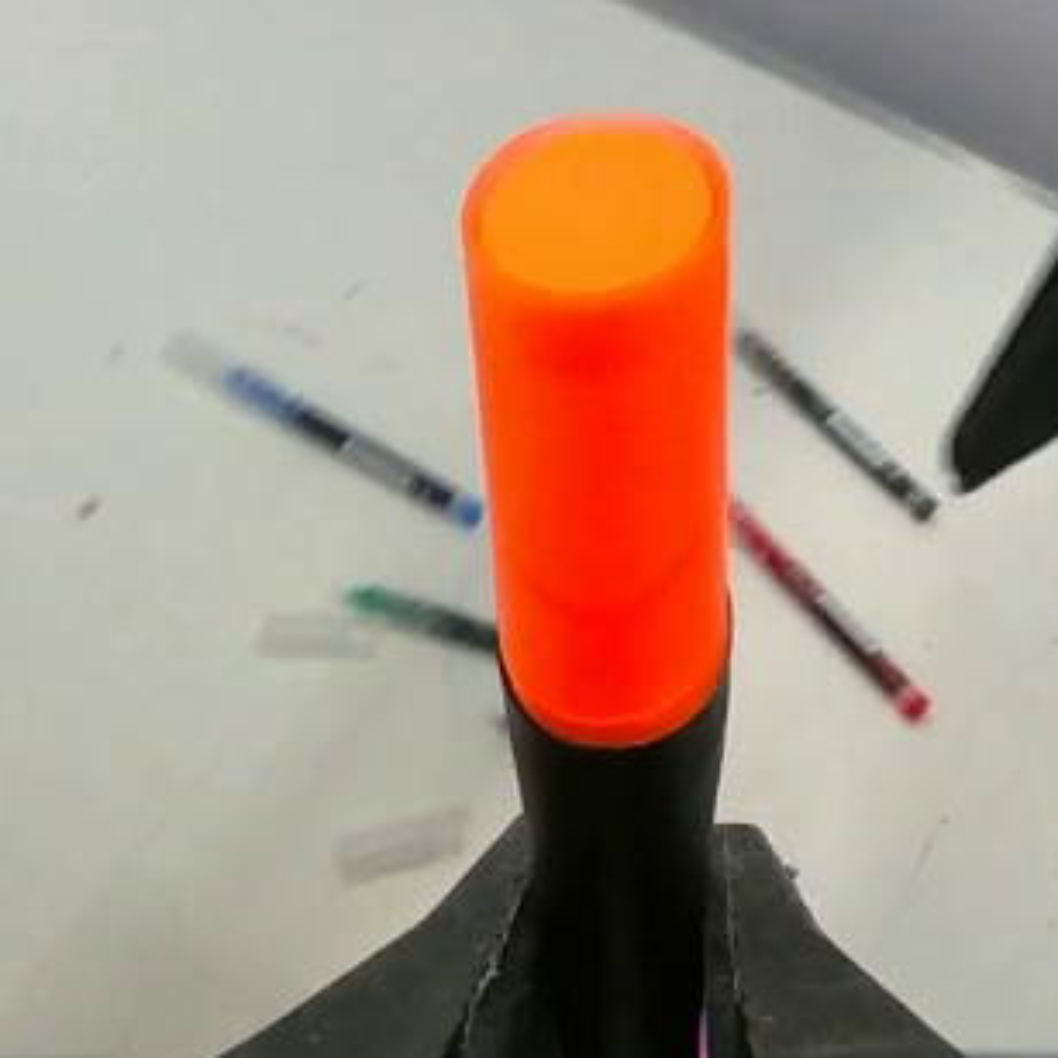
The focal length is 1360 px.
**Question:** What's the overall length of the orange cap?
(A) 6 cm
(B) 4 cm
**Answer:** (B)

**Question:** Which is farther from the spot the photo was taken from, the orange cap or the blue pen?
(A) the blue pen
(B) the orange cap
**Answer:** (A)

